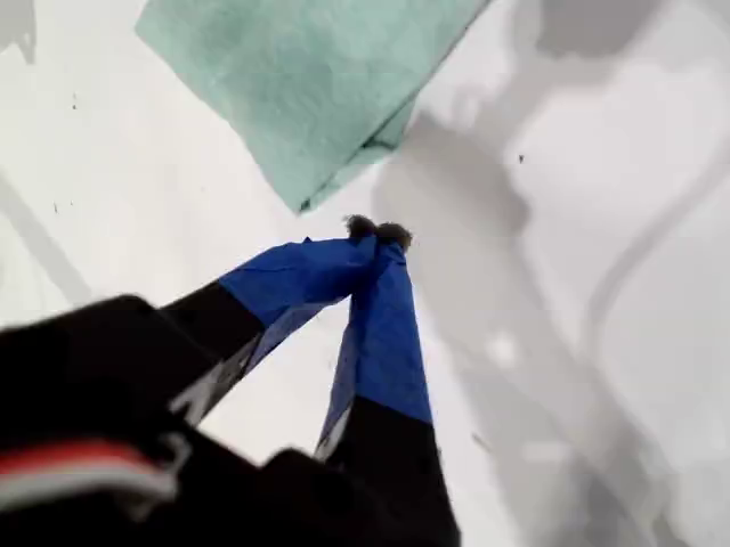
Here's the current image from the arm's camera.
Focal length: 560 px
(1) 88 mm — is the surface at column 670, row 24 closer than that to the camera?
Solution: no
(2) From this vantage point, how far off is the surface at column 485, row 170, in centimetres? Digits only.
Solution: 24.0
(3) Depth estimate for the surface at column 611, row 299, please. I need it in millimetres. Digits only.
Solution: 226
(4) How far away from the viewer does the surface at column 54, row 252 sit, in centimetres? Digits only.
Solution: 41.9
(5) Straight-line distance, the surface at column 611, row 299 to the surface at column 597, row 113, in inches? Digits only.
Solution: 2.9
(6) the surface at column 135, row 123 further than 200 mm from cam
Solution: yes
